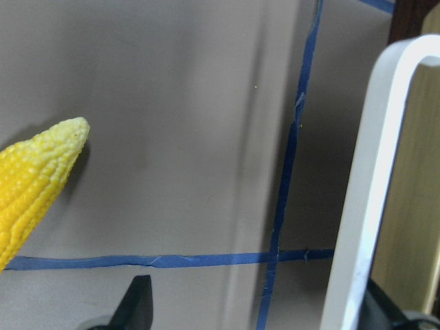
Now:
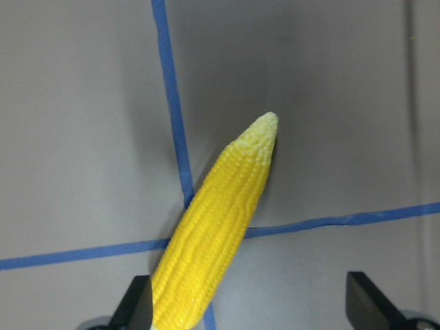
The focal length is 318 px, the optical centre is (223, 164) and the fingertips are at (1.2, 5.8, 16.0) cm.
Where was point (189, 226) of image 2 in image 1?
out of view
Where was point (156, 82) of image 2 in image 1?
out of view
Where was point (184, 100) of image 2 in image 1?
out of view
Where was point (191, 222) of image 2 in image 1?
out of view
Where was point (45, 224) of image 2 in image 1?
out of view
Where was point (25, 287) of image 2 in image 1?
out of view
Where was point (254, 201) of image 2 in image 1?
[27, 224]
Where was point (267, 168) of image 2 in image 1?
[58, 185]
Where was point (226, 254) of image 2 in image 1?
out of view
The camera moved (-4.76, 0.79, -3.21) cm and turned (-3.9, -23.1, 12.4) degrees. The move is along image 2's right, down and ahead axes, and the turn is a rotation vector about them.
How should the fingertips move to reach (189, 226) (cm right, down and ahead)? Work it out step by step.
Same point in image 1: out of view, so can't triangulate
Depth ≈ 24.6 cm
Right of the camera = (x − centre x) × depth / focal length = (189 − 223) × 24.6 / 318 = -2.6 cm
Down from the camera = (y − centre y) × depth / focal length = (226 − 164) × 24.6 / 318 = 4.8 cm
Offset = (right, down, depth) − fingertips = (-2.6, 4.8, 24.6) − (1.2, 5.8, 16.0) = (-3.8, -1.0, 8.6) cm
Between the fingers? no
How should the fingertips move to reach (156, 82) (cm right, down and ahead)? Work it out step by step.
Same point in image 1: out of view, so can't triangulate
Depth ≈ 25.7 cm
Right of the camera = (x − centre x) × depth / focal length = (156 − 223) × 25.7 / 318 = -5.4 cm
Down from the camera = (y − centre y) × depth / focal length = (82 − 164) × 25.7 / 318 = -6.6 cm
Offset = (right, down, depth) − fingertips = (-5.4, -6.6, 25.7) − (1.2, 5.8, 16.0) = (-6.6, -12.4, 9.7) cm
Between the fingers? no
